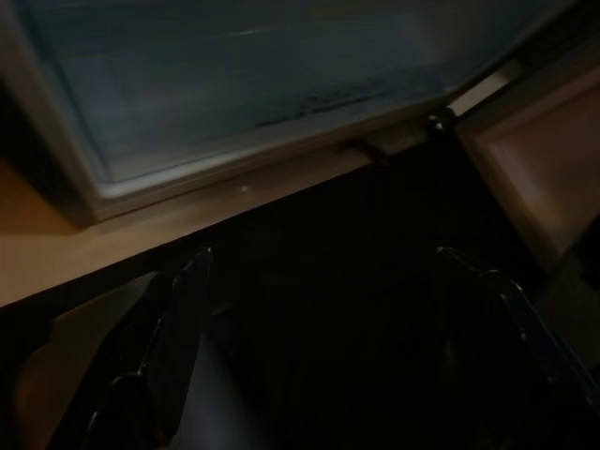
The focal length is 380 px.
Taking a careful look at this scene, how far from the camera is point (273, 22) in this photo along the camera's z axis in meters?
0.234

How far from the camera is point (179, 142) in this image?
0.338 meters

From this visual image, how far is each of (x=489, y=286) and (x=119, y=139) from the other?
287 mm

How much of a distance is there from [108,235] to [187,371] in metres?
0.372

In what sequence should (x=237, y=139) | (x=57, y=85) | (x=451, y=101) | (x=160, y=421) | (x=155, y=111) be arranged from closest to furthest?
(x=160, y=421) < (x=57, y=85) < (x=155, y=111) < (x=237, y=139) < (x=451, y=101)

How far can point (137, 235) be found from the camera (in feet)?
1.373

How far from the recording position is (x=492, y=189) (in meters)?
0.548

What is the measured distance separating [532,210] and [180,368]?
1.818ft

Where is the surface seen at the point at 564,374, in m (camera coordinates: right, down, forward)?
(0.044, 0.025, 0.064)

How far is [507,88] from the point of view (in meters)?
0.467

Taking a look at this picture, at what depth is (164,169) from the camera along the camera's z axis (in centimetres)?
36.8

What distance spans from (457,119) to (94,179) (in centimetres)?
47.3

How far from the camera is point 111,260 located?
40.4 centimetres

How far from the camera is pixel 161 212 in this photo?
1.417ft

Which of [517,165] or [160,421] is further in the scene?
[517,165]

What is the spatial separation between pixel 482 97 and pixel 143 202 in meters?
0.448

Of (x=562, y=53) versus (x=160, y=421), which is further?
(x=562, y=53)

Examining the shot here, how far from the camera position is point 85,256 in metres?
0.396

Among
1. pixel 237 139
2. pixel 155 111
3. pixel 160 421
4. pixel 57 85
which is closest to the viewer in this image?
pixel 160 421

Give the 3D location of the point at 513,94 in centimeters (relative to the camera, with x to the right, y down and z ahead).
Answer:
(25.5, -15.6, 46.2)

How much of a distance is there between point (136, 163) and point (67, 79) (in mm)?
142

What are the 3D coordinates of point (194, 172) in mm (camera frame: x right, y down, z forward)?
(-109, -50, 384)

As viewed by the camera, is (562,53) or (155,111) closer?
(155,111)
